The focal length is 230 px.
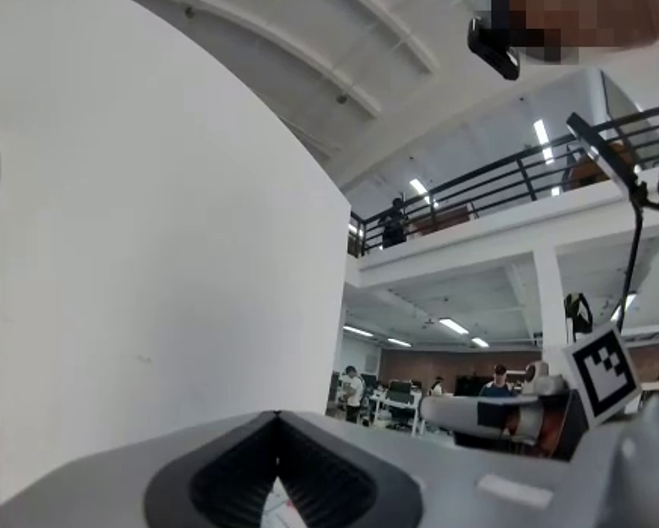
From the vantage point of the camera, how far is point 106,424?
0.36 meters

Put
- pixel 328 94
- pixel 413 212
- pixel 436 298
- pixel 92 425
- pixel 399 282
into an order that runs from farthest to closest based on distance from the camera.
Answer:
pixel 328 94 → pixel 436 298 → pixel 413 212 → pixel 399 282 → pixel 92 425

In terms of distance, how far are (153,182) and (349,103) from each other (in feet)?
16.69

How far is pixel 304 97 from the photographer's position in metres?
4.48

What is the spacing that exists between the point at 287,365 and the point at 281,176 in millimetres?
875

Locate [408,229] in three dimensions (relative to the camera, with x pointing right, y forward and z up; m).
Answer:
(1.190, 3.497, 0.532)

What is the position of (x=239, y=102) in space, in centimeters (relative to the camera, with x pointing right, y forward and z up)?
(-42.2, 104.5, 87.2)

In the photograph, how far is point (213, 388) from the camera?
2.052 feet

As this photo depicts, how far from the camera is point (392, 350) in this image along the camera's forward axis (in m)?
5.57

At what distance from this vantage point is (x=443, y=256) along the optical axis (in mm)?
2596

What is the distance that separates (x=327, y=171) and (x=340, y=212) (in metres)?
4.85

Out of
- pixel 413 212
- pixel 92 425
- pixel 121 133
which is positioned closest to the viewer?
pixel 92 425

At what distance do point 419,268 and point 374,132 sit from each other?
3.43 metres

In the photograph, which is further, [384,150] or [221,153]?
[384,150]

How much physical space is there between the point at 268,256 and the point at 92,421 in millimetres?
862

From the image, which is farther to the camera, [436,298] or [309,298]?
[436,298]

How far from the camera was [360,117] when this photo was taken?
15.777 ft

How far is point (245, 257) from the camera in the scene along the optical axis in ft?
2.76

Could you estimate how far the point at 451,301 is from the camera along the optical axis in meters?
3.85

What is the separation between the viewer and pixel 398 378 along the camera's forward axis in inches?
199.72

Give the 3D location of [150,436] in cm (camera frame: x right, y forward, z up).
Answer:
(-53.5, 43.4, -52.5)

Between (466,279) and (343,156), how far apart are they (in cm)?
379.2

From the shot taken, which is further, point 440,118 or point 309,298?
point 440,118
